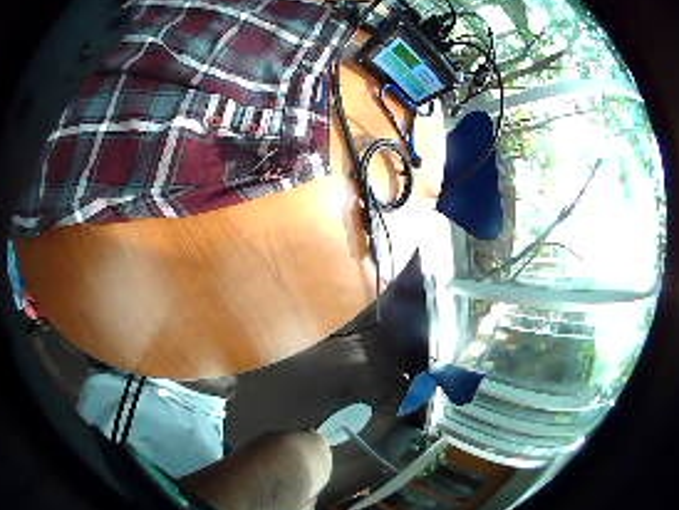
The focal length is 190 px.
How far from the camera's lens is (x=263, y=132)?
0.157 m

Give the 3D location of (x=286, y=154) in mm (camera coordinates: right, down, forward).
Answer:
(-55, -103, 174)

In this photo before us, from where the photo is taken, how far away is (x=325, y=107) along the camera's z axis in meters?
0.191

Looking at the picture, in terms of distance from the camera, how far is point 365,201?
0.758ft

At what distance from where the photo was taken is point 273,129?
0.162 metres

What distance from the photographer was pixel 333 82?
194 mm

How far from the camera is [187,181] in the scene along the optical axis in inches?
4.88

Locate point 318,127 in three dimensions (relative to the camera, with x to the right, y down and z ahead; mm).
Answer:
(-23, -148, 190)

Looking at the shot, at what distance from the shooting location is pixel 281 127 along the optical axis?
166 mm

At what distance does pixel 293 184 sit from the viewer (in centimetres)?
18.0

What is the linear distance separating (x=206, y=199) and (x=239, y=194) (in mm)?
29

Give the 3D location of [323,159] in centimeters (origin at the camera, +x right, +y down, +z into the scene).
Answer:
(-1.7, -10.8, 19.9)

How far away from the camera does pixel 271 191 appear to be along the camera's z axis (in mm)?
167
